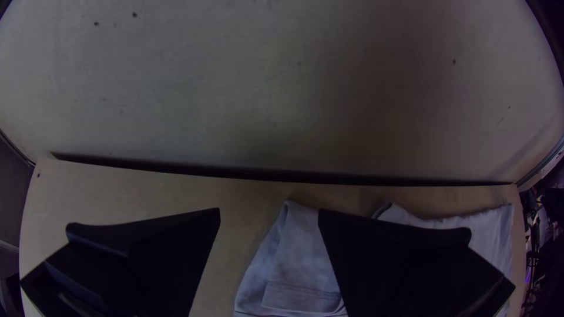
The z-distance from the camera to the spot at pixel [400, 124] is 14 centimeters.
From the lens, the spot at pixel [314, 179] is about 21 centimeters away.
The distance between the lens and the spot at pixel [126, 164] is 20 centimeters.
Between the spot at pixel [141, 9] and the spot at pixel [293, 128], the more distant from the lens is the spot at pixel [293, 128].
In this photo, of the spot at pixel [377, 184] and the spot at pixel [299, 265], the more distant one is the spot at pixel [377, 184].
